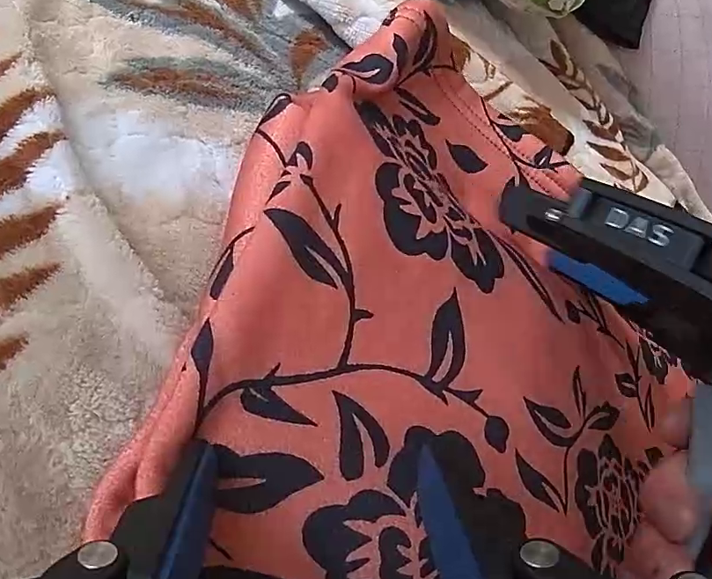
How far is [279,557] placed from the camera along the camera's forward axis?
11.2 centimetres

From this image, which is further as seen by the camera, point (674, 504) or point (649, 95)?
point (649, 95)

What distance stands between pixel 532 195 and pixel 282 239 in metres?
0.110

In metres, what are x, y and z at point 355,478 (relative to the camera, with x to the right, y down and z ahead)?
(0.000, 0.047, 0.130)

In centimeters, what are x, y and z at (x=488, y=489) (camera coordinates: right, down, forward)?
(4.1, 6.0, 15.2)

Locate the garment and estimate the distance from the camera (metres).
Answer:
[360,326], 0.148 metres

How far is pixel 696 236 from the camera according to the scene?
120 millimetres

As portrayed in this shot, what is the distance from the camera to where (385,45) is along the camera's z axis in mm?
195

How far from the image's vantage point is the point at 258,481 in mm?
117

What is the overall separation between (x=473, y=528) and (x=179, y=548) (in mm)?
51

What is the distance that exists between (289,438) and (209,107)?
0.411ft

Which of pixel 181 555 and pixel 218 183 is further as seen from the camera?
pixel 218 183

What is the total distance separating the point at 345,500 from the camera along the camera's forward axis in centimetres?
12.6

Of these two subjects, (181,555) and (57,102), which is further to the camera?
(57,102)

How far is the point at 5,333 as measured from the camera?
0.384 feet

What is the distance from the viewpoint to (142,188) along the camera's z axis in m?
0.157

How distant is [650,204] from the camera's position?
133 millimetres
